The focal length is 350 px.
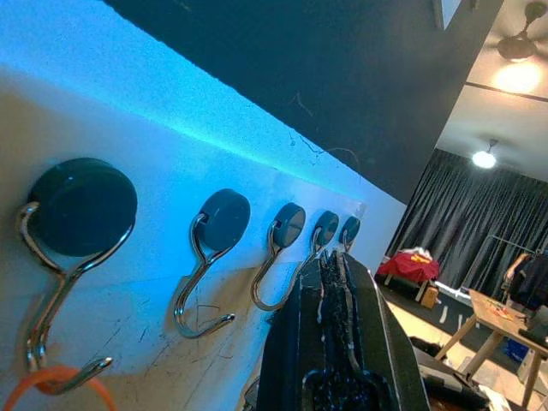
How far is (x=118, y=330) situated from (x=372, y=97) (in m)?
0.147

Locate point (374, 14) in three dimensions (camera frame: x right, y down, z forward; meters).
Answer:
(0.039, -0.077, 0.141)

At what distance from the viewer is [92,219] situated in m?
0.064

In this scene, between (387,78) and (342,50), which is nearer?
(342,50)

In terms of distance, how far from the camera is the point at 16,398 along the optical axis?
7.0 cm

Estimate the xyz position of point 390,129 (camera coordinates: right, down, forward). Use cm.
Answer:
(6.9, -4.5, 21.4)

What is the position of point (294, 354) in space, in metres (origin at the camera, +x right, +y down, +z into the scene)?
(0.003, 0.031, 0.070)

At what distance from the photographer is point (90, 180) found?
0.061 metres

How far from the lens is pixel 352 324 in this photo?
7.7 cm

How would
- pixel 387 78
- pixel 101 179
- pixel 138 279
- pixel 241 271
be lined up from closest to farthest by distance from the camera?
pixel 101 179, pixel 138 279, pixel 241 271, pixel 387 78

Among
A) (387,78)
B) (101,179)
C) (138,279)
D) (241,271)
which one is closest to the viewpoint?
(101,179)

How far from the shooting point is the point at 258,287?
0.140m

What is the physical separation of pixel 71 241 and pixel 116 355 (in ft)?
0.154

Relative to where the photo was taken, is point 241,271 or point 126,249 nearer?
point 126,249

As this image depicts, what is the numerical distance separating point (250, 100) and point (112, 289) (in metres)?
0.060

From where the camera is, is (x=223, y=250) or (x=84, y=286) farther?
(x=223, y=250)

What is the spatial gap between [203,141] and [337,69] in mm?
72

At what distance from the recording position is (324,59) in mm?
123

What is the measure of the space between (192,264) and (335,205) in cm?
9.8

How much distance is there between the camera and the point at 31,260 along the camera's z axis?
0.062 meters

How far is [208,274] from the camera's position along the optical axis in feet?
0.363

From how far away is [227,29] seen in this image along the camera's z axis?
82 millimetres

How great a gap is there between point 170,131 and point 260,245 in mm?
63
